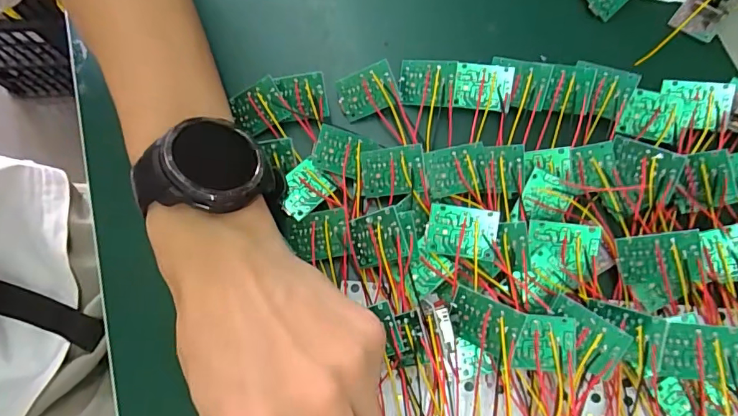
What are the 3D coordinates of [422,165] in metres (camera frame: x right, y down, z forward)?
(0.029, -0.023, 0.252)

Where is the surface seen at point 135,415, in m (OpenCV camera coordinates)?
(-0.135, 0.120, 0.267)

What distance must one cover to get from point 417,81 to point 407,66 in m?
0.011

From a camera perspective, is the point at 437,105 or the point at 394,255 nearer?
the point at 394,255

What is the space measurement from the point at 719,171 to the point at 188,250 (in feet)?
0.853

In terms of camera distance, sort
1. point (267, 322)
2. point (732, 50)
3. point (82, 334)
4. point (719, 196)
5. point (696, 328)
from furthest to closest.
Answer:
point (82, 334)
point (732, 50)
point (719, 196)
point (696, 328)
point (267, 322)

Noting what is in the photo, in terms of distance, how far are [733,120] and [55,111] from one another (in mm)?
1377

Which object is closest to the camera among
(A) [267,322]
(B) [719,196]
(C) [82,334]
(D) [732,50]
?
(A) [267,322]

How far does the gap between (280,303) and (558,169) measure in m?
0.165

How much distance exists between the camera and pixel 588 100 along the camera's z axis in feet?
0.876

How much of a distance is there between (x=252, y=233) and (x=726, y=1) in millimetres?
318

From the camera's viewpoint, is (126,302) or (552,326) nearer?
(552,326)

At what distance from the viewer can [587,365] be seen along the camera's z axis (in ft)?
0.706

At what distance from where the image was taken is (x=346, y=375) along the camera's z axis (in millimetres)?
179

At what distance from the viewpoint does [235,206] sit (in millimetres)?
210

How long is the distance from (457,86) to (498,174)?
5.9 centimetres

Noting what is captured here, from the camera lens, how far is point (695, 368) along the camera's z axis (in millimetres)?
213

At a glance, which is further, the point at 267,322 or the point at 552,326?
the point at 552,326

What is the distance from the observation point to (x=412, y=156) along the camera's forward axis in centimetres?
25.1

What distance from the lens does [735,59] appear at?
280 millimetres

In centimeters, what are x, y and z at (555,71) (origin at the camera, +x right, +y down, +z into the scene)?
(10.8, -7.9, 26.9)

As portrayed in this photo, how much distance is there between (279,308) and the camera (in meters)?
0.195

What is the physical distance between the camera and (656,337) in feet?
0.704
